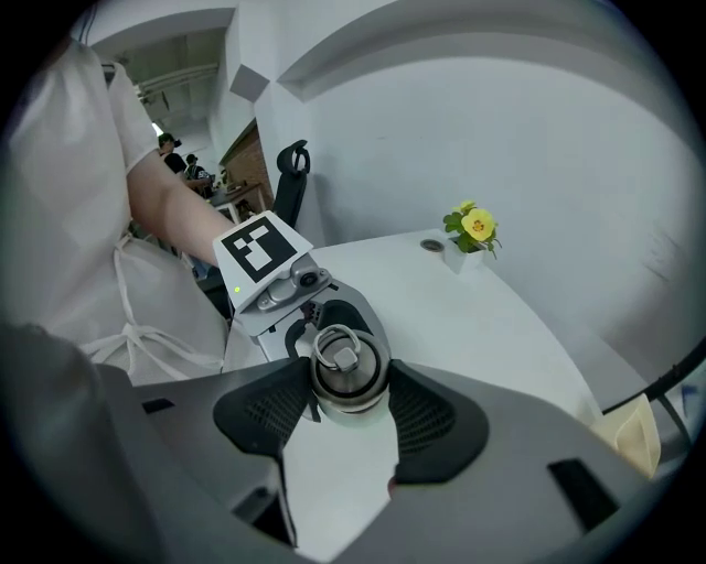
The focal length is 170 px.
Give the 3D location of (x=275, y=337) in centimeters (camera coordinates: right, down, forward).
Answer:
(-7.2, 5.3, 14.0)

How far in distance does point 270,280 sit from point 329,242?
1.23 m

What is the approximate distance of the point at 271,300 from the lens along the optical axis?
0.479ft

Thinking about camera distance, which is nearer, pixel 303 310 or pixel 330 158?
pixel 303 310

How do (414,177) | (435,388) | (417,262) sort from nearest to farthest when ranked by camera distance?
(435,388) → (417,262) → (414,177)

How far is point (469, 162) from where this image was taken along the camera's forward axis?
1.297ft

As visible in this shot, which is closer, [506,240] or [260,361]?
[260,361]

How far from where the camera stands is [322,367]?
10.1 cm

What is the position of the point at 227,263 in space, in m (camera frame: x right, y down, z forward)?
(-0.106, -0.013, 0.121)

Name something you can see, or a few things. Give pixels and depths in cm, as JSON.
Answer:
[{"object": "silver lid", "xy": [350, 367], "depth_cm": 8.6}]

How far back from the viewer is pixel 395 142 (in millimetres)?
528

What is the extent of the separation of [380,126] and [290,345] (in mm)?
794

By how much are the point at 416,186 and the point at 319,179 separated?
689 millimetres

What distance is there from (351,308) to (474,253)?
0.30 metres

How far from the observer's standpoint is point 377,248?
443 mm

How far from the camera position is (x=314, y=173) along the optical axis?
0.98 m

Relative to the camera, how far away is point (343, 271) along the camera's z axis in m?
0.38

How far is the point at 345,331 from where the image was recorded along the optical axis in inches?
3.88
